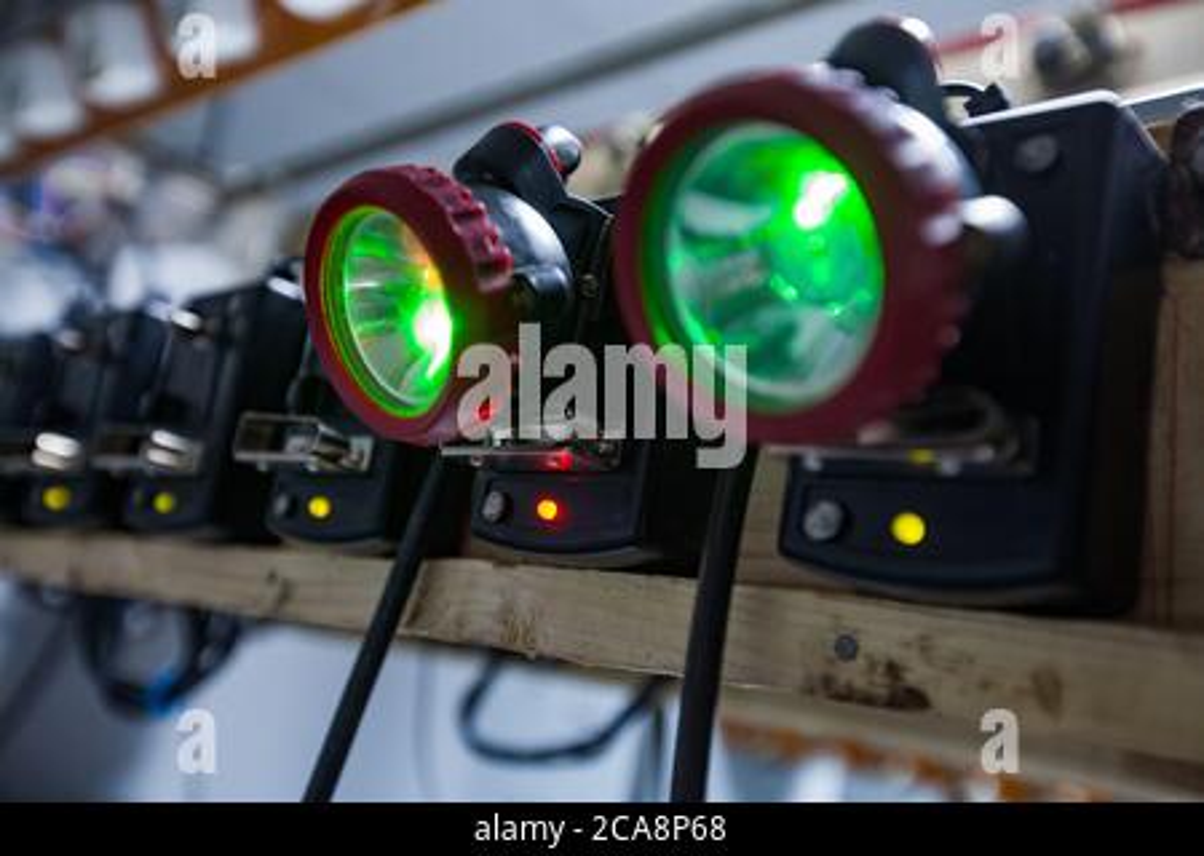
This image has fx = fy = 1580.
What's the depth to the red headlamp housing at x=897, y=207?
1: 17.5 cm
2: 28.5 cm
2: 28.5 cm
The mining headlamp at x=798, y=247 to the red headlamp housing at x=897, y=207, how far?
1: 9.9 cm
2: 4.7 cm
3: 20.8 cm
2: 4.7 cm
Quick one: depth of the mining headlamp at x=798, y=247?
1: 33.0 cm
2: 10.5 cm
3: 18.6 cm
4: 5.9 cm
1: 33.0 cm
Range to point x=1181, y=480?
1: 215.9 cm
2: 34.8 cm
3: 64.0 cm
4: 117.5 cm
2: 34.8 cm
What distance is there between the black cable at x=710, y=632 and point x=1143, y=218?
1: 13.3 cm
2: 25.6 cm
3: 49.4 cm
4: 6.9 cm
1: 13.3 cm
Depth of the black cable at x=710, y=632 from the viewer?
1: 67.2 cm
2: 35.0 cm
2: 35.0 cm
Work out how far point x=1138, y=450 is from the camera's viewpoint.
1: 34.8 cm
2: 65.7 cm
1: 34.8 cm
